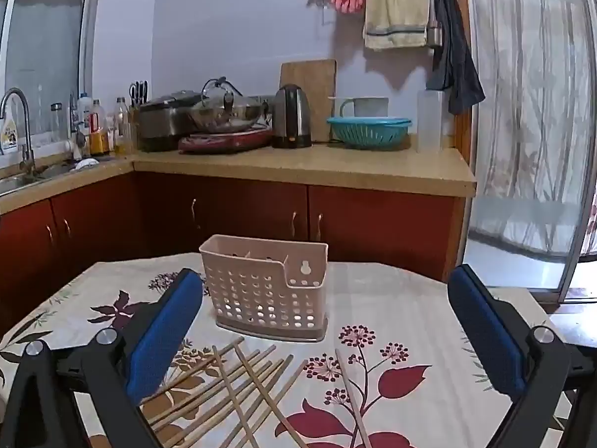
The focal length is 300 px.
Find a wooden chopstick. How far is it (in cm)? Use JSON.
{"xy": [355, 408], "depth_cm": 30.0}
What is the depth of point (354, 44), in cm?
117.3
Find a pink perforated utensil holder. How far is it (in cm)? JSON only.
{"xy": [267, 289], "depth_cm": 40.5}
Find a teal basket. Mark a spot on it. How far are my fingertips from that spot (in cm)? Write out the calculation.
Where the fingertips would meet: pixel (326, 270), depth ≈ 12.9 cm
Teal basket: pixel (366, 133), depth ≈ 98.1 cm
Forward = object depth − fingertip depth = 98.1 − 12.9 = 85.2 cm
Right of the fingertips ≈ 13.8 cm
Down from the fingertips ≈ -21.3 cm
Straight-line distance = √(forward² + right² + down²) = √(85.2² + 13.8² + (-21.3)²) = 88.9 cm
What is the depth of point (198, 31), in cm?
140.4
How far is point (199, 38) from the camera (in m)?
1.410
